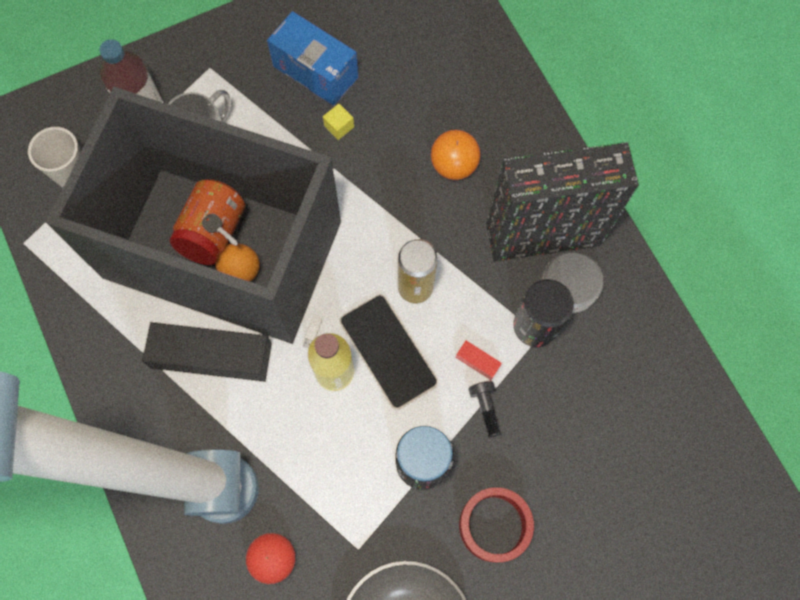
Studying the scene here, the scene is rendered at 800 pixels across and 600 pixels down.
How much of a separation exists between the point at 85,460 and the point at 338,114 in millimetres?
733

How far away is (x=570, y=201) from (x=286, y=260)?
1.200 feet

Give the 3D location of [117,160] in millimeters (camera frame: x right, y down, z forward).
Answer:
(-380, -188, 1191)

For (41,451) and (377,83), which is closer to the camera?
(41,451)

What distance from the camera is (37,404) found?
210.9cm

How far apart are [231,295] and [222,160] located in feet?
0.717

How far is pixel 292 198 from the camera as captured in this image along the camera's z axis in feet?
4.145

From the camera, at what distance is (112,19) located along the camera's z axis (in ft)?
7.932

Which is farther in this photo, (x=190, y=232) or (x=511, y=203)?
(x=190, y=232)

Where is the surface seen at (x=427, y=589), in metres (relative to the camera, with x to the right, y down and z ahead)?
(0.036, 0.380, 1.163)

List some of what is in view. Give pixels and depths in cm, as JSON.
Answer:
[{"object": "key", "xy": [215, 226], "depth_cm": 119.4}, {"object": "box", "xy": [313, 58], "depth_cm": 132.1}]

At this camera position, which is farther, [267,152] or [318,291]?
[318,291]

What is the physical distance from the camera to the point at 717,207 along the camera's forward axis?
7.440 feet

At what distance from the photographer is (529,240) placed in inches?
48.88

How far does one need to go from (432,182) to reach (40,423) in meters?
0.775

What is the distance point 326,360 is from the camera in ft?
3.683

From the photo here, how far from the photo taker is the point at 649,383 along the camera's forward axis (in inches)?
49.50

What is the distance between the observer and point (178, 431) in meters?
1.233
